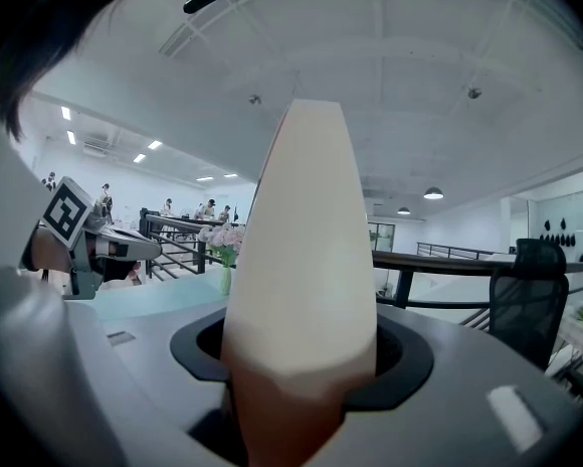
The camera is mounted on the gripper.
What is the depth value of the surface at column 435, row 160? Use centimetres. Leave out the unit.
279.3
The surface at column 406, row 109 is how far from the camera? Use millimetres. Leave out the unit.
1886
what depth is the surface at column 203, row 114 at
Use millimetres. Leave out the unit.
1938
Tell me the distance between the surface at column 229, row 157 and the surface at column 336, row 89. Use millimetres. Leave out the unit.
2538
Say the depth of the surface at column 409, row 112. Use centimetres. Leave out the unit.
192.1
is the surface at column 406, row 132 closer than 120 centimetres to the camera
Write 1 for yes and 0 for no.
0
